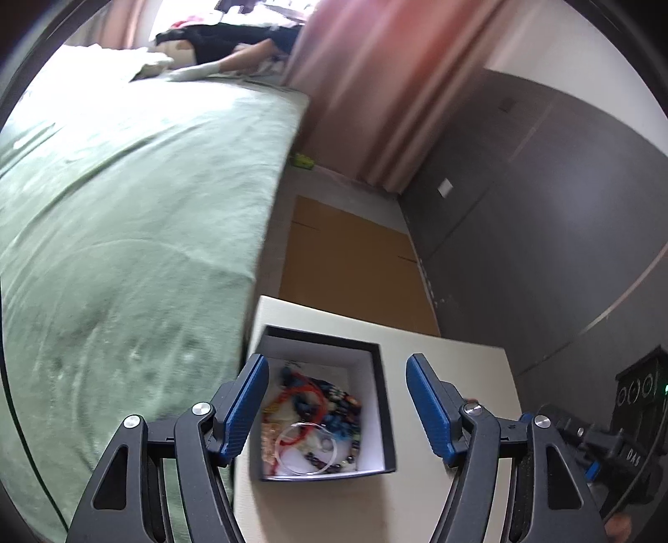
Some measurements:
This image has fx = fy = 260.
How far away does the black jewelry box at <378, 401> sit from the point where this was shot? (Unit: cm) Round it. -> 20
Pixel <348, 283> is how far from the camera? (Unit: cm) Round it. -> 100
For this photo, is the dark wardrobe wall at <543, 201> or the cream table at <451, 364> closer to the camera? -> cream table
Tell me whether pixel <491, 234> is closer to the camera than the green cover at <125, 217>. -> no
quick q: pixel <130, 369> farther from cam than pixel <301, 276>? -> no
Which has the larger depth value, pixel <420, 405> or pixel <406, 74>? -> pixel <406, 74>
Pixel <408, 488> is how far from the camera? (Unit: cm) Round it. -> 20
